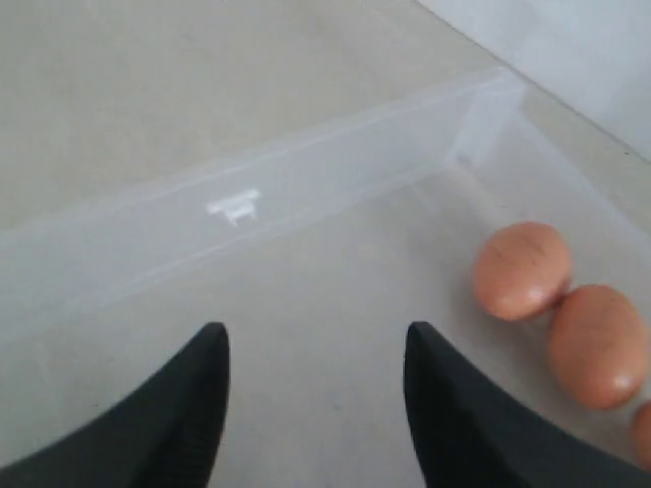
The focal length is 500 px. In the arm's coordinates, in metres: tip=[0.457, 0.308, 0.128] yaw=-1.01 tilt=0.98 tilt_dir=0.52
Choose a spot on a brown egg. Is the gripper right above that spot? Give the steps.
Brown egg: pixel (597, 338)
Where the gripper would land: (299, 466)
Offset right in the image ≈ 0.129 m
Offset up in the image ≈ 0.046 m
Image right, in the arm's axes = (cos(yaw), sin(yaw)) = (cos(-1.01), sin(-1.01)) = (0.532, -0.847)
Image up, in the arm's axes = (-sin(yaw), cos(yaw)) = (0.847, 0.532)
Move = offset right × image right + offset up × image up = 0.129 × (0.532, -0.847) + 0.046 × (0.847, 0.532) = (0.108, -0.085) m
Target = tip + move = (0.457, 0.308) + (0.108, -0.085) = (0.565, 0.223) m
Distance to move = √(0.108² + (-0.085)²) = 0.137 m
Lined up (within 0.02 m)? 0.137 ≥ 0.02, so no
